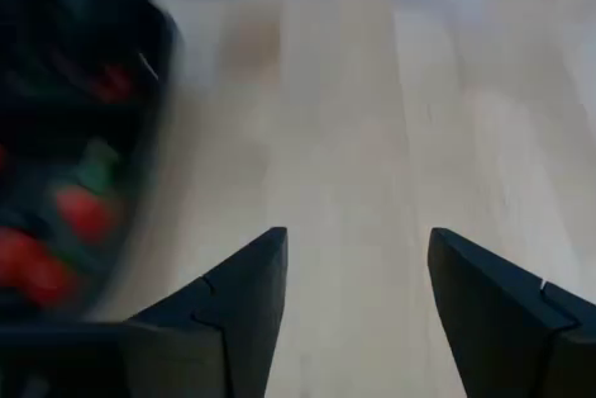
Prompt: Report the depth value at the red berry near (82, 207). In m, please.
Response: 0.203

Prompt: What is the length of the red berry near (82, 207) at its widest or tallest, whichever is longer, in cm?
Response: 3.1

